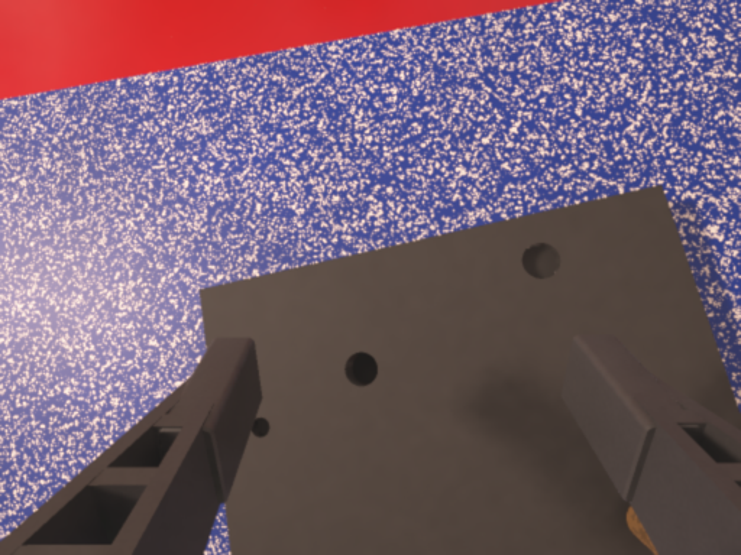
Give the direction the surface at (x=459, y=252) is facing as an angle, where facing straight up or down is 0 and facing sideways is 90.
0 deg.

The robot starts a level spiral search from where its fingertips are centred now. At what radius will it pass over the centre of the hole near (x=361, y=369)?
2.3 centimeters.

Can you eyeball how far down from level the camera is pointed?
77 deg.

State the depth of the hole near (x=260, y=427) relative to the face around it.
0.6 centimeters.

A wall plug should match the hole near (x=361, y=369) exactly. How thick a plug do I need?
1.3 centimeters.

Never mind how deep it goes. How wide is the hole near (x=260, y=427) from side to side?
0.8 centimeters.

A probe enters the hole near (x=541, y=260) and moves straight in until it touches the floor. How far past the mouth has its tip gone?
0.6 centimeters.

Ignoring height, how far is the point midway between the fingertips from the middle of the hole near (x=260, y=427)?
6.7 centimeters.

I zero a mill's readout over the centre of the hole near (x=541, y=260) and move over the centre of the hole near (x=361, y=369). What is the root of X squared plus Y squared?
8.0 centimeters.

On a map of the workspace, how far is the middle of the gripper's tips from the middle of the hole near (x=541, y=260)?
6.0 centimeters.

